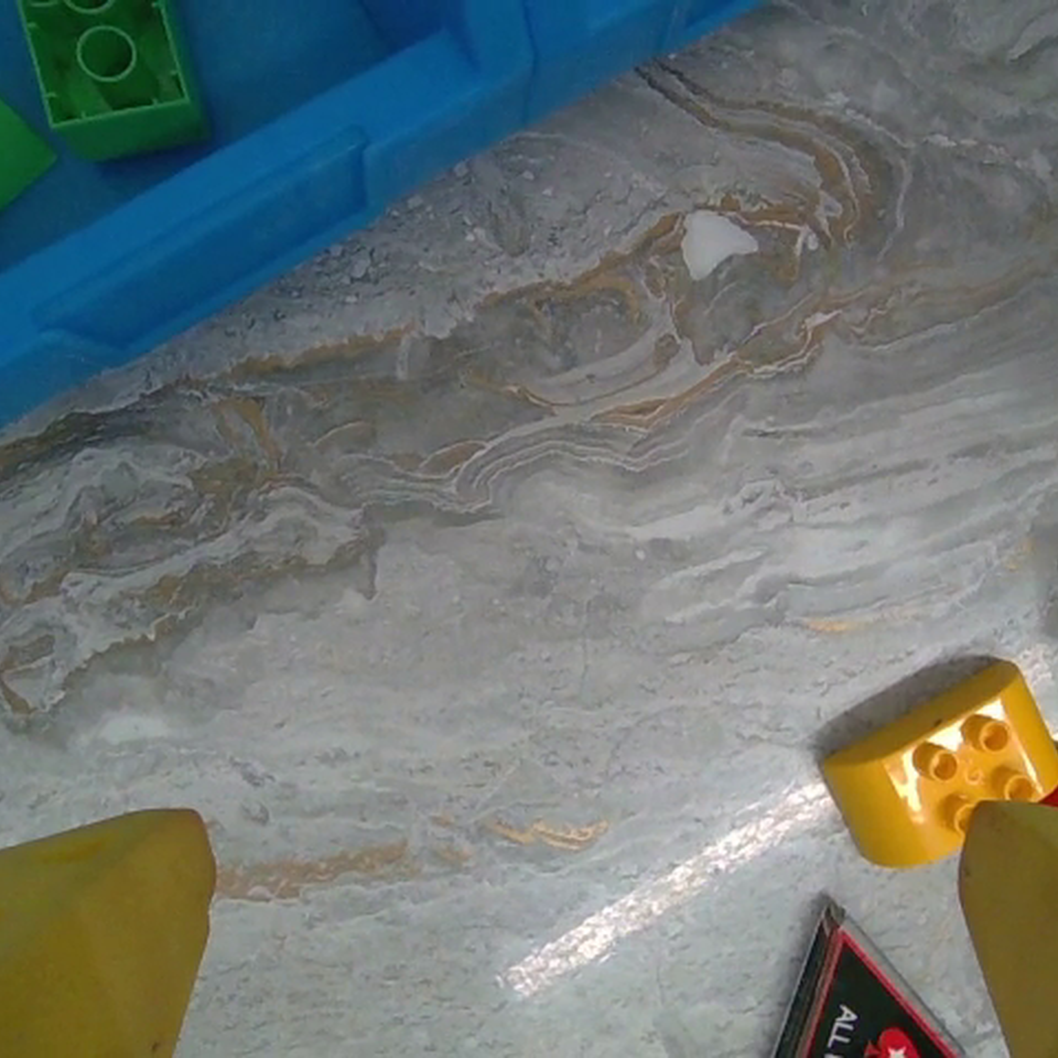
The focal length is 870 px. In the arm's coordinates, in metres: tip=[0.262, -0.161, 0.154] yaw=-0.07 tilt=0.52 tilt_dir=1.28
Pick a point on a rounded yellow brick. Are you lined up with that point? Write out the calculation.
Rounded yellow brick: at (946, 761)
Where the gripper would land: (516, 691)
Offset right in the picture ≈ 0.112 m
Offset up in the picture ≈ -0.018 m
Picture right, in the arm's axes = (cos(yaw), sin(yaw)) = (cos(-0.07), sin(-0.07)) = (0.998, -0.070)
Picture up, in the arm's axes = (-sin(yaw), cos(yaw)) = (0.070, 0.998)
Move = offset right × picture right + offset up × picture up = 0.112 × (0.998, -0.070) + (-0.018) × (0.070, 0.998) = (0.111, -0.026) m
Target = tip + move = (0.262, -0.161) + (0.111, -0.026) = (0.373, -0.187) m
Distance to move = √(0.111² + (-0.026)²) = 0.114 m
Lined up (within 0.02 m)? 0.114 ≥ 0.02, so no
